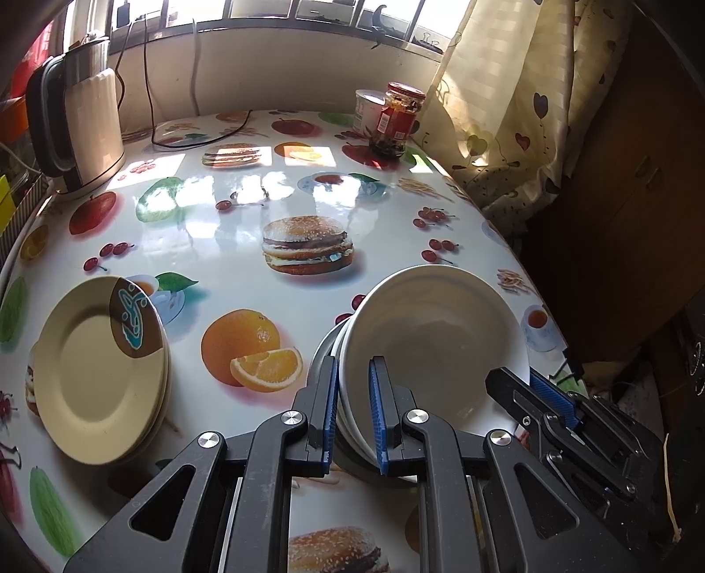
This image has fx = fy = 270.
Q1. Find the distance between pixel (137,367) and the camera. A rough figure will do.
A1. Pixel (137,367) sits 14 centimetres from the camera.

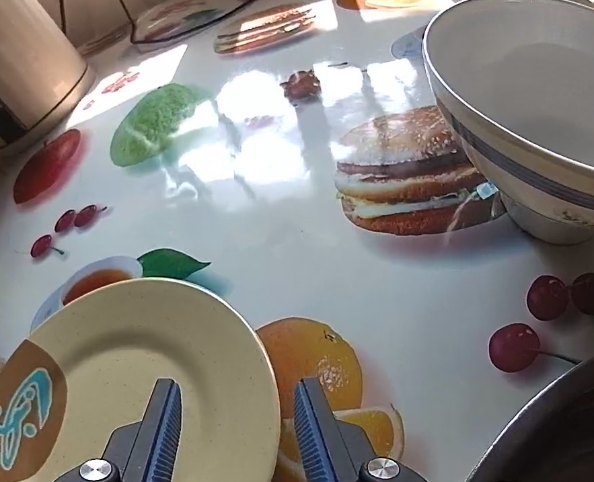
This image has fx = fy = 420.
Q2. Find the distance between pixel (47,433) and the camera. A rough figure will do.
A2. Pixel (47,433) sits 14 centimetres from the camera.

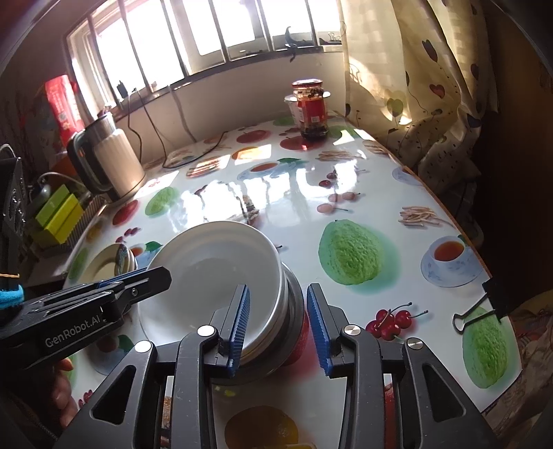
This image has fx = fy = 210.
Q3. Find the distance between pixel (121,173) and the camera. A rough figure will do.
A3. Pixel (121,173) sits 42 centimetres from the camera.

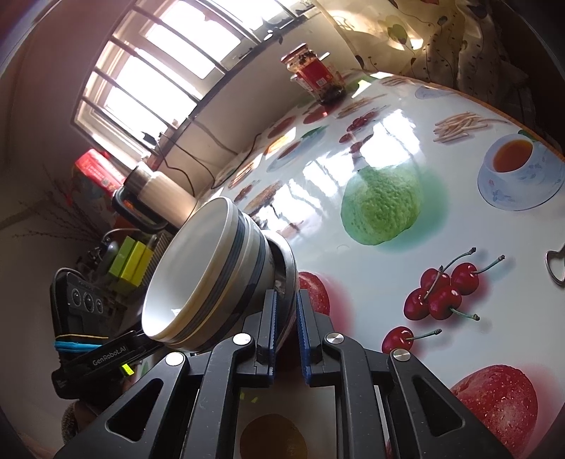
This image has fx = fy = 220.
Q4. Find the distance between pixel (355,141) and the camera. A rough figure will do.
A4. Pixel (355,141) sits 23 centimetres from the camera.

